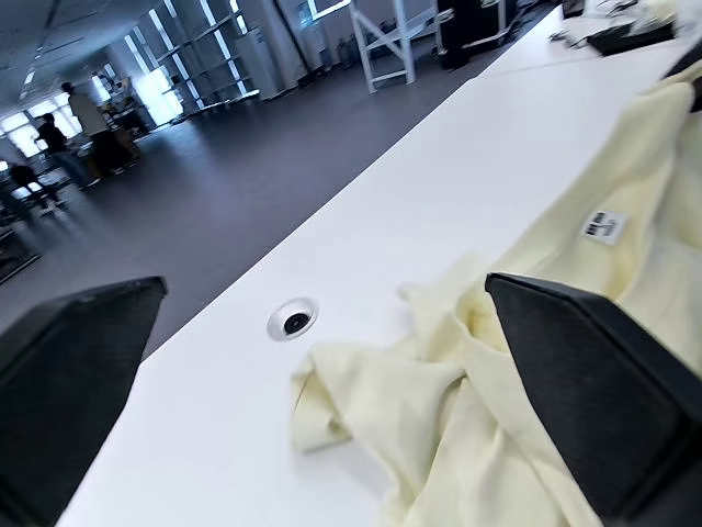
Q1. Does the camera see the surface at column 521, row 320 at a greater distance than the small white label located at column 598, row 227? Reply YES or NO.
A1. NO

